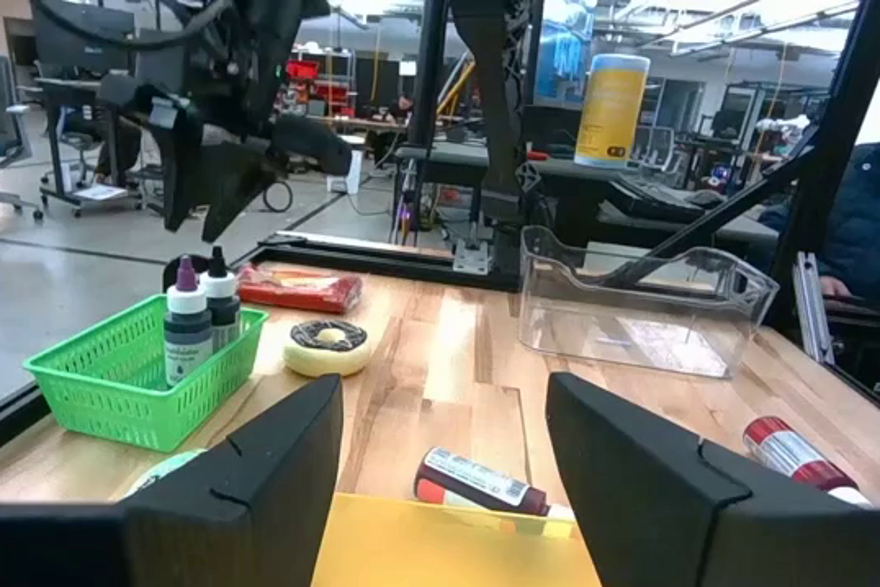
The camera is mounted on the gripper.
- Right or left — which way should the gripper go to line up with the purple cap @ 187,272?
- Left
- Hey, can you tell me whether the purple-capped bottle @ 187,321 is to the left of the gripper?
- Yes
